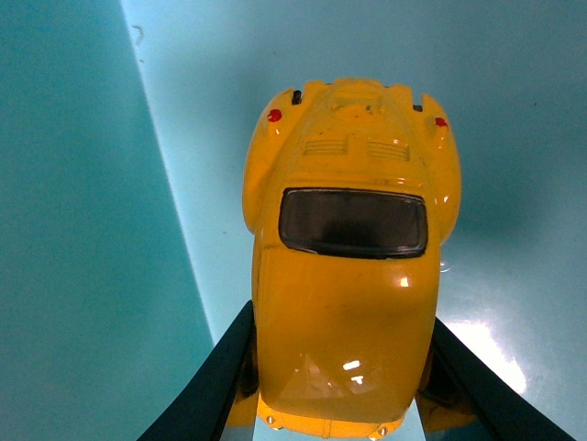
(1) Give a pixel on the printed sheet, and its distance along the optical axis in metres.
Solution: I can't find the printed sheet in this picture.
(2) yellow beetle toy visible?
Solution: yep
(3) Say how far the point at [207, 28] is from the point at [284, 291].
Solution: approx. 0.126 m
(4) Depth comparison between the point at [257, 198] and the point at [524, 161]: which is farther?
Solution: the point at [524, 161]
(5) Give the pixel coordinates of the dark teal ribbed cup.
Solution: I can't spot any dark teal ribbed cup.
